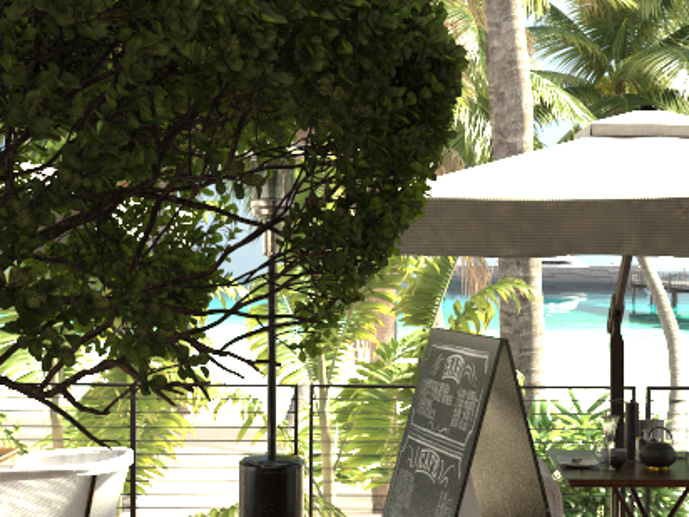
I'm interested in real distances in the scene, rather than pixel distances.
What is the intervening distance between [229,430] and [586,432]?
2104 centimetres

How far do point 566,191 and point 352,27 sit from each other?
11.0ft

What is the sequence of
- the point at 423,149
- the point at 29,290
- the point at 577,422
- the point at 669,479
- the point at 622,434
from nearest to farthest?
the point at 29,290
the point at 423,149
the point at 669,479
the point at 622,434
the point at 577,422

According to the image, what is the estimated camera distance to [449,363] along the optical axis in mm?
5068

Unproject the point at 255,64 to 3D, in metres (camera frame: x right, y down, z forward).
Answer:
(-0.10, -0.23, 1.77)

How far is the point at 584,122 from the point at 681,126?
23.5 meters

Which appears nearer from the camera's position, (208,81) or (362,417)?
(208,81)

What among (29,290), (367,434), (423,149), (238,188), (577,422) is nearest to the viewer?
(29,290)

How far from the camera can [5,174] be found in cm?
257

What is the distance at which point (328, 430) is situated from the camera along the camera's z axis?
545 inches

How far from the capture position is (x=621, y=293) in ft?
23.7

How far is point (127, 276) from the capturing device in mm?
1877

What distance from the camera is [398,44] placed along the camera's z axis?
2.00 metres

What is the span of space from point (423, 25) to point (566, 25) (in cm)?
3337

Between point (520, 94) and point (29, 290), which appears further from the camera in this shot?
point (520, 94)

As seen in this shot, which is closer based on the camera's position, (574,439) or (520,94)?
(574,439)

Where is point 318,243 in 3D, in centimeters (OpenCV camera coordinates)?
(-4, -2, 215)

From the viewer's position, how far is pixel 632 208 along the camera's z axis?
17.5 ft

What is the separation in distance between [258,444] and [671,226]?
24.9 meters

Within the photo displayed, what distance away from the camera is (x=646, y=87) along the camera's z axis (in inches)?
1459

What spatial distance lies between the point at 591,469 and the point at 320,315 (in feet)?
13.7

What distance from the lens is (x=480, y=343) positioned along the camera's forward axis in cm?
481

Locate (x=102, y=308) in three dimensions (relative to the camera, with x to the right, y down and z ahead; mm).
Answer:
(-287, 60, 1788)
